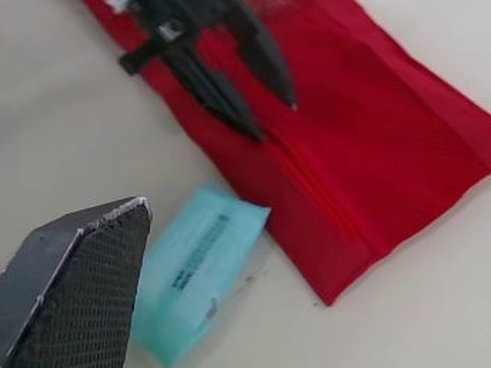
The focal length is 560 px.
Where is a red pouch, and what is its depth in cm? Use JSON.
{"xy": [383, 146], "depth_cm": 35.7}
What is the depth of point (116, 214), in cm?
8.9
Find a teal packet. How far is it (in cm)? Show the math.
Position in the image: (191, 267)
Opposite edges: (147, 349), (229, 195)
Apparent size = √((229 - 147)² + (349 - 195)²) = 174 px
Real size ≈ 9.3 cm
Distance from the camera = focal length × real size / apparent size = 560 × 9.3 / 174 = 29.9 cm
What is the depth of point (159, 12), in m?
0.29
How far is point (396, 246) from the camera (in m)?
0.33
